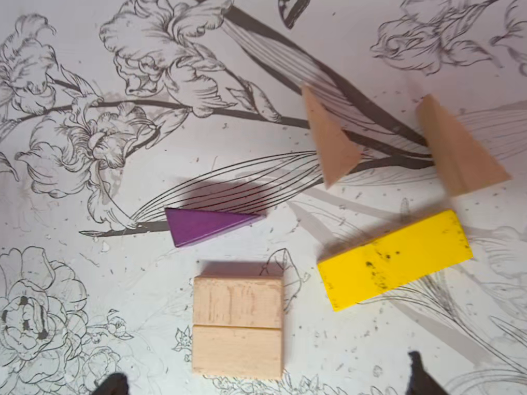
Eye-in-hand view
- If I jog the gripper right, will it be heading toward the purple wedge at (x=202, y=225)? Write 1 for yes and 0 for no.
- 0
- With respect to the image's vertical axis, is the purple wedge at (x=202, y=225) displaced down or up from the wooden square at (x=238, y=326)?
- Up.
- Gripper needs clearance from the wooden square at (x=238, y=326). Right or left?
- Right.
